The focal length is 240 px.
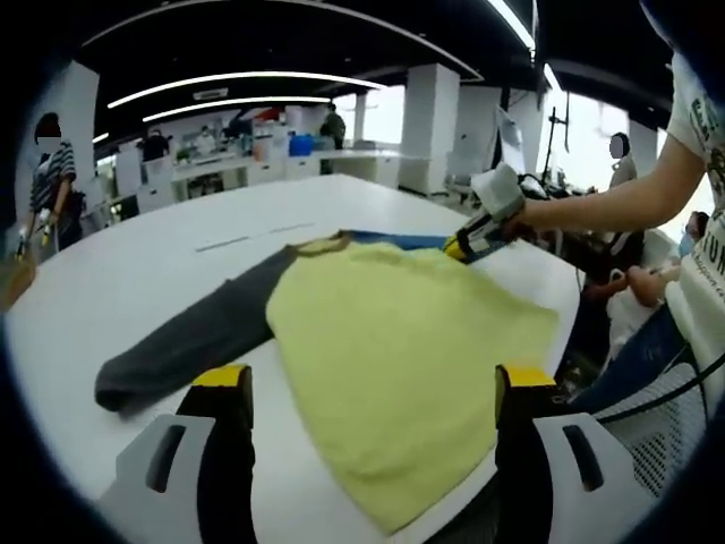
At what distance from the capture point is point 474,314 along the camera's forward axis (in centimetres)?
31.0

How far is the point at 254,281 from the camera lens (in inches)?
13.31

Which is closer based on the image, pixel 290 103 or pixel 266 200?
pixel 266 200

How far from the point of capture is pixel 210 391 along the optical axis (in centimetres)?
7.2

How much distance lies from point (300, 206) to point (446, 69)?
456.4cm

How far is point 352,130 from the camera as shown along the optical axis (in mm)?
5510

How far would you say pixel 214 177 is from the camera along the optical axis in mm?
3772

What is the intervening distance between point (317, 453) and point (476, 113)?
535.4 cm

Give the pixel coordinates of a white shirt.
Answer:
(710,268)

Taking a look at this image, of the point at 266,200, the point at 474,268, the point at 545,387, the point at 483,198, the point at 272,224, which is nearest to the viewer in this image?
the point at 545,387

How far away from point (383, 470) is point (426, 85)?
4.820 metres

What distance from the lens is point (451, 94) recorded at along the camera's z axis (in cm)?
349.9

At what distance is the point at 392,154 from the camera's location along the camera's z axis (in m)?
3.283

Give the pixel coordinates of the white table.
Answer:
[136, 268]

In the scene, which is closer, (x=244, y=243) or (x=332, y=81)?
(x=244, y=243)

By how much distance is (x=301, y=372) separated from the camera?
214 millimetres

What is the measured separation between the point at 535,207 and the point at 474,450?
345mm

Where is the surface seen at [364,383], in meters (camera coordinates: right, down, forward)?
(-0.008, 0.111, 0.211)

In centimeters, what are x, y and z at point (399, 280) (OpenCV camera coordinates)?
(4.1, 2.0, 37.2)
